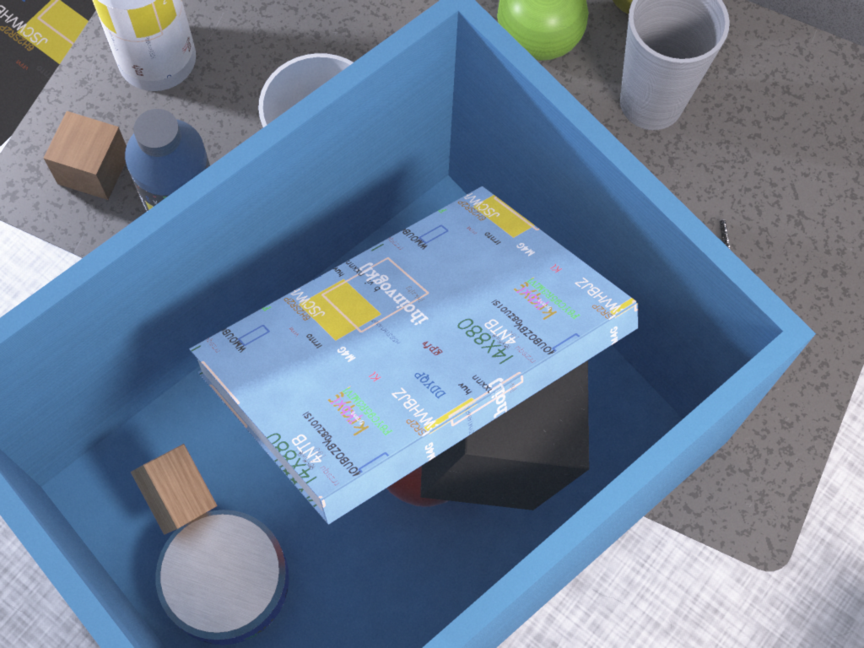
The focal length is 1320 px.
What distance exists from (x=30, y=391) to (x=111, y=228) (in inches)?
8.95

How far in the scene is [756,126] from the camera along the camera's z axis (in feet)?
3.377

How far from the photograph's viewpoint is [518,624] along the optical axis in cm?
85.9

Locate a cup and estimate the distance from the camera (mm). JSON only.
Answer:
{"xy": [661, 77], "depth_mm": 942}

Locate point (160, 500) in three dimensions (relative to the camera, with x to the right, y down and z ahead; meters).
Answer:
(-0.174, 0.114, 0.848)

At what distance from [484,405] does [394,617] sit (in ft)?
0.775

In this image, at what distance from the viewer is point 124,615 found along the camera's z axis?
2.489 ft

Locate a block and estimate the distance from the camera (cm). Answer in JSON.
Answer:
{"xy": [174, 488], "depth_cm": 85.3}

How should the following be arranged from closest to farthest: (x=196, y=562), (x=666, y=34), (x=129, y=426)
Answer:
1. (x=196, y=562)
2. (x=129, y=426)
3. (x=666, y=34)

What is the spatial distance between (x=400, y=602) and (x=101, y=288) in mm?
300

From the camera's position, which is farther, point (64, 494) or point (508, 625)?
point (64, 494)

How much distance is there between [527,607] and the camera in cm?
79.5

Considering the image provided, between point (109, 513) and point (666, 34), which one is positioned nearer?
point (109, 513)

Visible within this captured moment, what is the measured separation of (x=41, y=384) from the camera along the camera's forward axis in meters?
0.795

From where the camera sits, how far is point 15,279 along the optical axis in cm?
97.5

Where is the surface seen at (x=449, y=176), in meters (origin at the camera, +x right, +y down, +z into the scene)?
(0.013, -0.112, 1.006)

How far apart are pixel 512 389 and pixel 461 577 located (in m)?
0.223

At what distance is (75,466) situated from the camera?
0.921 metres

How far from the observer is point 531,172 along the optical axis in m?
0.873
